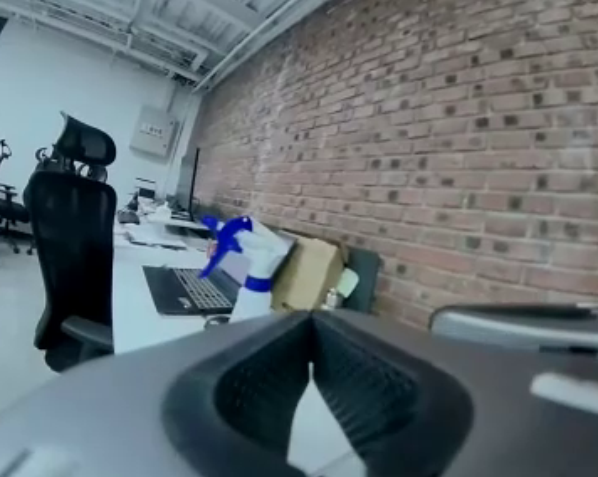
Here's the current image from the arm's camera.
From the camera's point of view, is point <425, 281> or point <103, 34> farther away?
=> point <103, 34>
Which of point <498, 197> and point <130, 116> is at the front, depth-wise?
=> point <498, 197>
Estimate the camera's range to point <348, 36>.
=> 1036 mm
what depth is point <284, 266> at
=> 831 mm
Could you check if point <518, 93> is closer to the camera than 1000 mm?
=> yep
